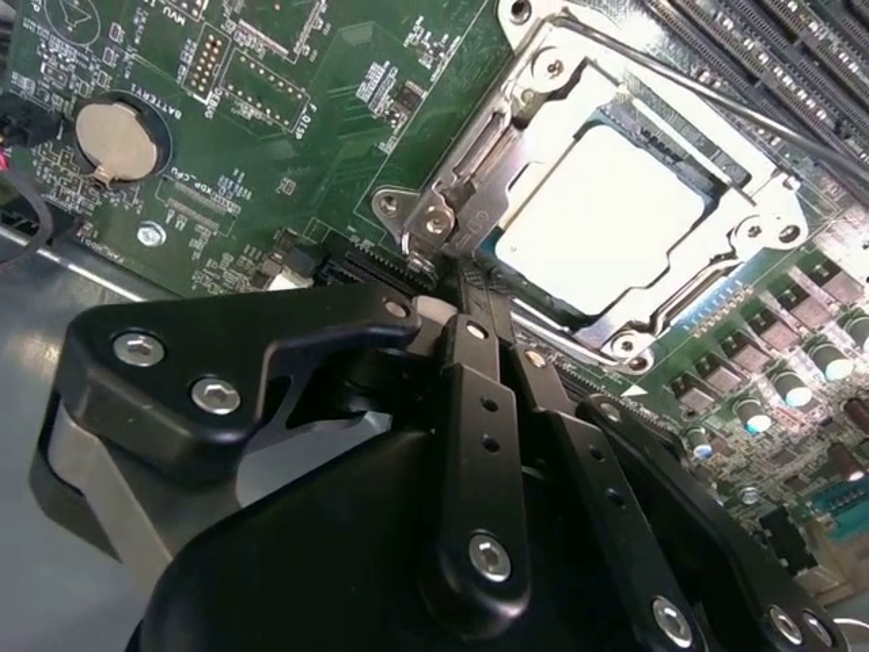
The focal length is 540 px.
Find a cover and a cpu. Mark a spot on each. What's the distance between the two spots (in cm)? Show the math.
Cover: pixel (543, 114), depth ≈ 12.5 cm
Cpu: pixel (600, 219), depth ≈ 13.8 cm
Difference in the image plane ≈ 2.8 cm
Depth difference = 13.8 − 12.5 = 1.3 cm
Distance = √(difference in the image plane² + depth difference²) = √(2.8² + 1.3²) = 3.1 cm
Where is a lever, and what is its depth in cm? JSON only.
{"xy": [756, 118], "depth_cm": 12.8}
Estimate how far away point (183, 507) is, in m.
0.066
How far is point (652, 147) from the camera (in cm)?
13.2
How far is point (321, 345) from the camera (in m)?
0.093
